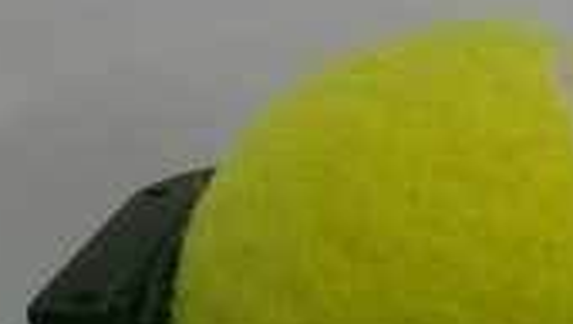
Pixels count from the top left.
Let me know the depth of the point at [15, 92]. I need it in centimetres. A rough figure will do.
Roughly 16 centimetres from the viewpoint.
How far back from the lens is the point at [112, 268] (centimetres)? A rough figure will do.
It's 8 centimetres away.
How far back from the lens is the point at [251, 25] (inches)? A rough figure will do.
7 inches from the camera.
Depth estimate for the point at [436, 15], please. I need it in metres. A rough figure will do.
The depth is 0.17 metres.
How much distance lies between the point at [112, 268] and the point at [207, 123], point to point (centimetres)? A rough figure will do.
Looks like 8 centimetres.
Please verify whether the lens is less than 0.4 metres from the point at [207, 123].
Yes
